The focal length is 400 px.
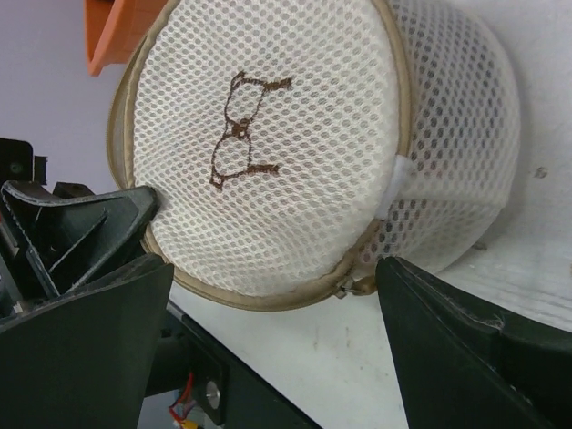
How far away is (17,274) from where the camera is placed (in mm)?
232

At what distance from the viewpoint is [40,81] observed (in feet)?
2.017

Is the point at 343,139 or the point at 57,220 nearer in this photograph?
the point at 343,139

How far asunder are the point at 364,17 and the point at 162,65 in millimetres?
111

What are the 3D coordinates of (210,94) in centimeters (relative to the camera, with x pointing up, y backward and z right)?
(5.5, -18.1, -3.5)

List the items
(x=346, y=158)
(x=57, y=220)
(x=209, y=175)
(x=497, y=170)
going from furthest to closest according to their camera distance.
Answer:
1. (x=57, y=220)
2. (x=209, y=175)
3. (x=497, y=170)
4. (x=346, y=158)

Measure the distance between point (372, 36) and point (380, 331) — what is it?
178 mm

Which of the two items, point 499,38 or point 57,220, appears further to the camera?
point 57,220

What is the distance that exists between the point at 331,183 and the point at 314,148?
15 millimetres

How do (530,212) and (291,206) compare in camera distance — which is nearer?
(291,206)

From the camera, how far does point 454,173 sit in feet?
0.489

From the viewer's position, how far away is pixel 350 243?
5.71 inches

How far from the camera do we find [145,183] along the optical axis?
21.2 centimetres

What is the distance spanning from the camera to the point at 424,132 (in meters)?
0.141

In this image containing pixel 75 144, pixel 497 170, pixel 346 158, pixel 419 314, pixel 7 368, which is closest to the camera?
pixel 7 368

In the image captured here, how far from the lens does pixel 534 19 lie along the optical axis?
173 millimetres

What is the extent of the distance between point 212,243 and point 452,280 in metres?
0.125

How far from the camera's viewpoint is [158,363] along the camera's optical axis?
447 millimetres

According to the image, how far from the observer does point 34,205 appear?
237 mm

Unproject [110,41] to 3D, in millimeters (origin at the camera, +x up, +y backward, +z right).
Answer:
(175, -392, -177)

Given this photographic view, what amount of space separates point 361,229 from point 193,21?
12.6 centimetres

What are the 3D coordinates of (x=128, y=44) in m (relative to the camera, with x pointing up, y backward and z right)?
(0.170, -0.389, -0.157)

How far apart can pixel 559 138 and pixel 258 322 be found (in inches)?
10.93
